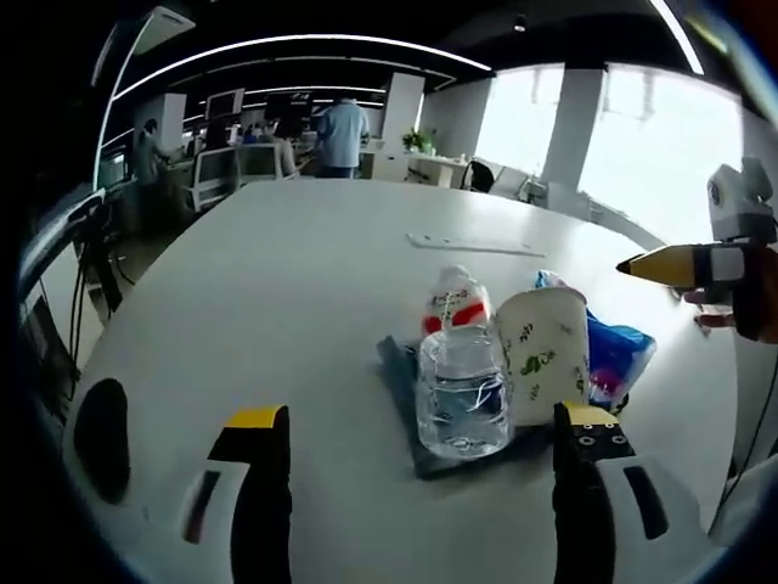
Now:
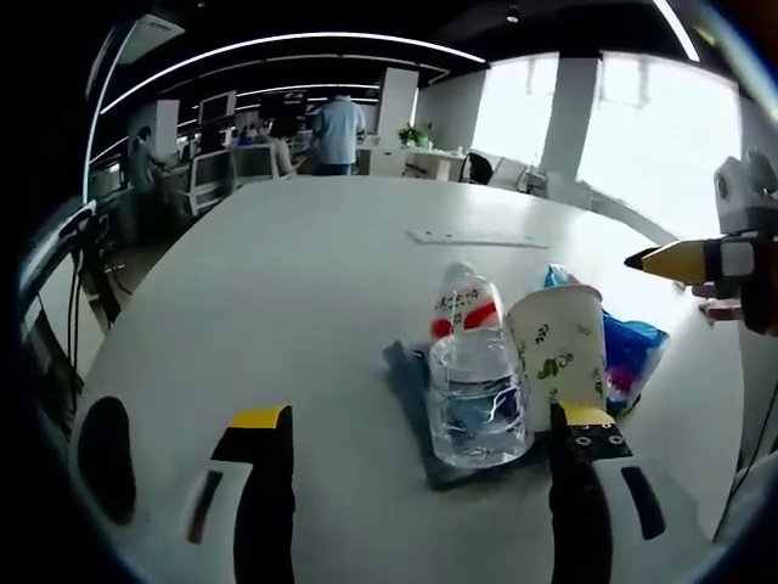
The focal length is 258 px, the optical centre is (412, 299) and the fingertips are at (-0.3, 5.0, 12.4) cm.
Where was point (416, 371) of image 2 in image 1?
[407, 365]
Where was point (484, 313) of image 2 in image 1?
[472, 311]
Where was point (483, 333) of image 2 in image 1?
[470, 330]
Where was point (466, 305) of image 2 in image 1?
[456, 304]
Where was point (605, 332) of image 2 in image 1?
[590, 335]
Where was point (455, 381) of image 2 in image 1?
[444, 377]
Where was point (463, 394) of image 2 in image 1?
[449, 387]
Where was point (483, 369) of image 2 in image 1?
[469, 364]
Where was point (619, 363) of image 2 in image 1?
[604, 365]
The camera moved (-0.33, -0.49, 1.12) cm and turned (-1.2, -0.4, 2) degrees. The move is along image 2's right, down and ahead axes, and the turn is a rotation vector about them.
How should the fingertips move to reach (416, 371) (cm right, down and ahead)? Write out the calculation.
Same point in image 1: (407, 365)
Lens distortion: small
With the camera's turn undone = (407, 365) rotated by (1.2, 0.4, -2) degrees = (411, 359)
Shift in y = 359 - 371 = -12 px
Pixels from centre = 359 - 299 = 60 px
Depth = (focal length * move down - pixels from centre * move ahead) / shift = (258 * (-0.49) - 60 * 1.12) / (-12) = (-126.42 - 67.2) / (-12) = -193.62 / (-12) = 16.1 cm
Right of the camera = (x - centre x) * depth / focal length = (416 - 412) * 16.1 / 258 = 0.2 cm
Down from the camera = (y - centre y) * depth / focal length = (371 - 299) * 16.1 / 258 = 4.5 cm
From the fingertips = (right, down, depth) - fingertips = (0.2, 4.5, 16.1) - (-0.3, 5.0, 12.4) = (0.5, -0.5, 3.7) cm
Is that point where the fingertips would close? no
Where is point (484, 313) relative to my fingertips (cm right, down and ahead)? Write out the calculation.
Same point in image 1: (472, 311)
Lens distortion: small
With the camera's turn undone = (472, 311) rotated by (1.2, 0.4, -2) degrees = (474, 303)
Shift in x = 474 - 484 = -10 px
Pixels from centre = 474 - 412 = 62 px
Depth = (focal length * move right - pixels from centre * move ahead) / shift = (258 * (-0.33) - 62 * 1.12) / (-10) = (-85.14 - 69.44) / (-10) = -154.58 / (-10) = 15.5 cm
Right of the camera = (x - centre x) * depth / focal length = (484 - 412) * 15.5 / 258 = 4.3 cm
Down from the camera = (y - centre y) * depth / focal length = (313 - 299) * 15.5 / 258 = 0.8 cm
From the fingertips = (right, down, depth) - fingertips = (4.3, 0.8, 15.5) - (-0.3, 5.0, 12.4) = (4.6, -4.2, 3.1) cm
Is that point where the fingertips would close? no
